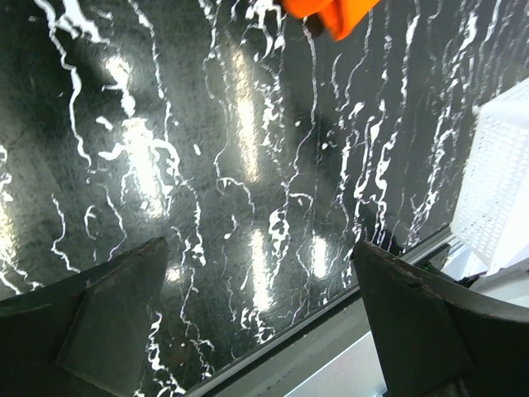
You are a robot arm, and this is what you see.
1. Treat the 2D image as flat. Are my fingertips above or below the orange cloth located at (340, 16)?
The fingertips appear below the orange cloth located at (340, 16) in the 2D image.
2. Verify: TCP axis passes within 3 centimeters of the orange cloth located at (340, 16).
no
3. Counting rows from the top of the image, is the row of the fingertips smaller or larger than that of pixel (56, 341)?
The row number is smaller for the fingertips.
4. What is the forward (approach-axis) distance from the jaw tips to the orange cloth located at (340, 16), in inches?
In the gripper's forward direction, the gap from the tips to the orange cloth located at (340, 16) measures 6.7 inches.
